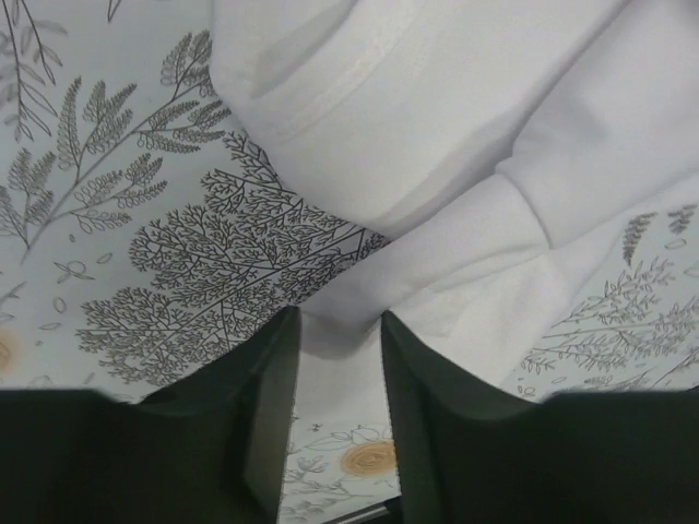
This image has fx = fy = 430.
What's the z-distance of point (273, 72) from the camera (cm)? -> 11.7 centimetres
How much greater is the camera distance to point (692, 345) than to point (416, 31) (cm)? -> 11.2 centimetres
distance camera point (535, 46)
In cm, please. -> 12.3 centimetres
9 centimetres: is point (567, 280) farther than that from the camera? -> Yes
